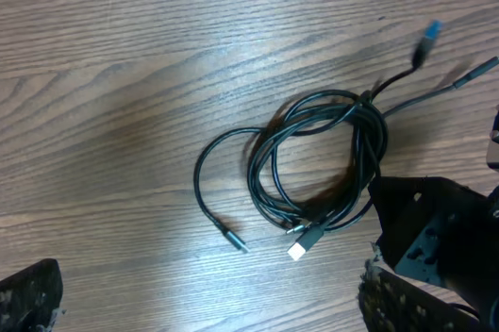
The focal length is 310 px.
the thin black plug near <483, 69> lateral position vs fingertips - 26 cm to the right.
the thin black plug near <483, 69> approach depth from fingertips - 24 cm.
